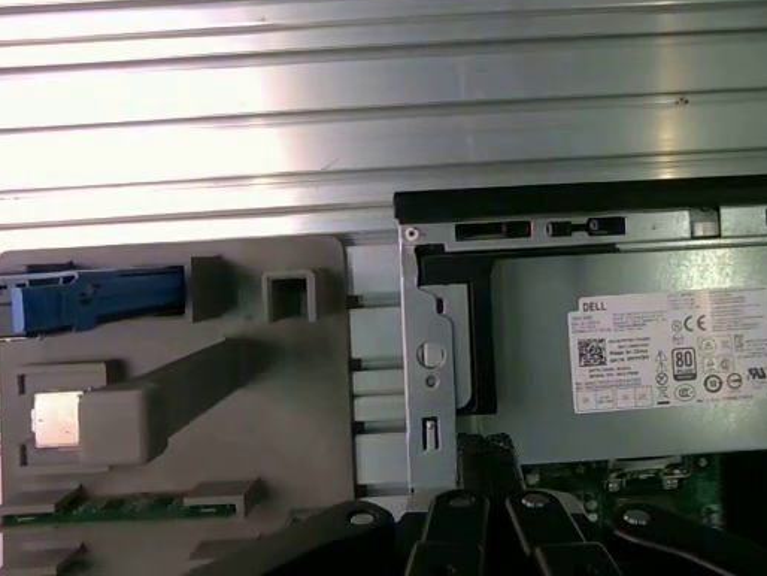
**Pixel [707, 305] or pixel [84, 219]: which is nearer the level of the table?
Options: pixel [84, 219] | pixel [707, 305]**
pixel [84, 219]

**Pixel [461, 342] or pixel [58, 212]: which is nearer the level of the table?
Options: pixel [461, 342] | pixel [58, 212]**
pixel [58, 212]

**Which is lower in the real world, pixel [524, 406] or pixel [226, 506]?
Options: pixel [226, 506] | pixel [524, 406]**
pixel [226, 506]

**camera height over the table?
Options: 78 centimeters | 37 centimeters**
37 centimeters

